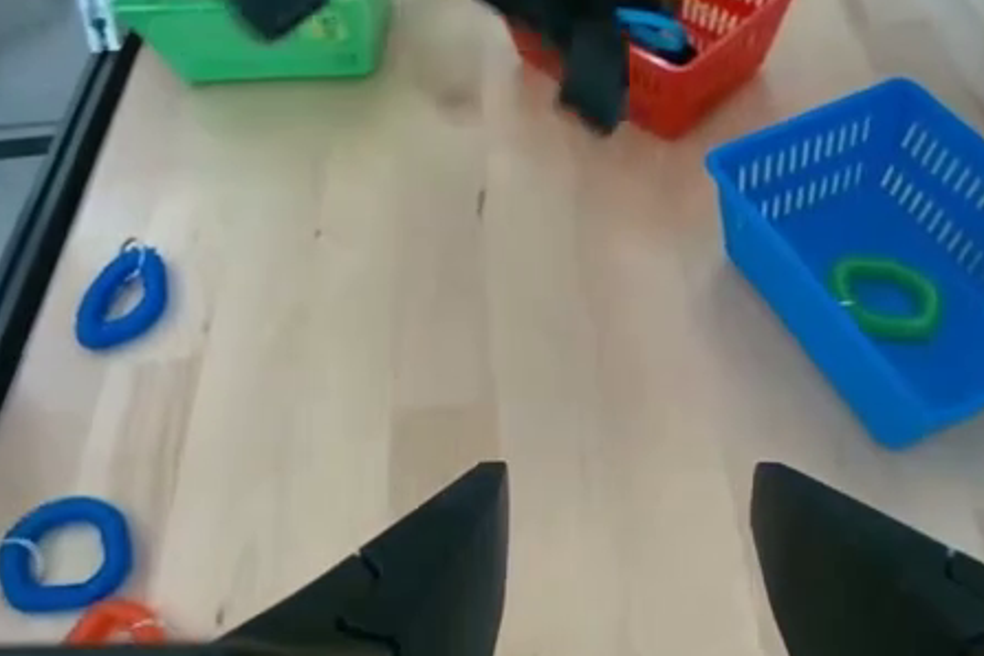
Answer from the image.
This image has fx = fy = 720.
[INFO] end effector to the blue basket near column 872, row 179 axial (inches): 11
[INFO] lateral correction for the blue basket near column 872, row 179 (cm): right: 14
